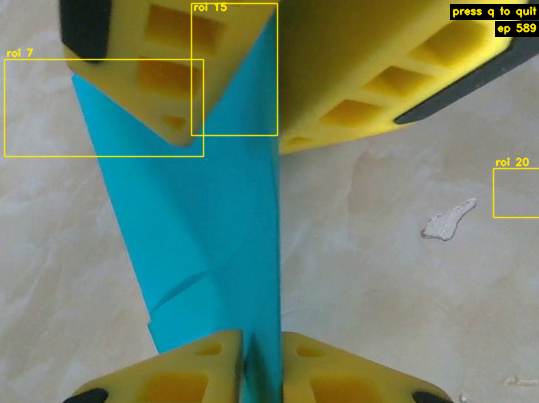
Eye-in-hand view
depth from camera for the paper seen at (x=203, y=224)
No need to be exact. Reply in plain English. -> Roughly 12 centimetres.
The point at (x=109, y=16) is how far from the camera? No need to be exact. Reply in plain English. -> 5 centimetres or so.
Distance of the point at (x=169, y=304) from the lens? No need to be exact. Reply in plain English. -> 12 centimetres or so.
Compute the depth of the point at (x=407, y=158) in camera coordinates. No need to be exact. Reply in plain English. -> Roughly 12 centimetres.
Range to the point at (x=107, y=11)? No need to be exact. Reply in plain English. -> 5 centimetres or so.
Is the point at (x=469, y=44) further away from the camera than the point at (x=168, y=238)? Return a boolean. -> false
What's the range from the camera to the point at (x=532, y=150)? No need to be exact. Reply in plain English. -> 11 centimetres or so.
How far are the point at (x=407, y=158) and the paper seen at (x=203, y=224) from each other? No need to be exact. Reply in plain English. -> Best guess: 6 centimetres.
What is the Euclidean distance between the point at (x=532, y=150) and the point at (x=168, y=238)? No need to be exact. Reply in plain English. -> Close to 11 centimetres.
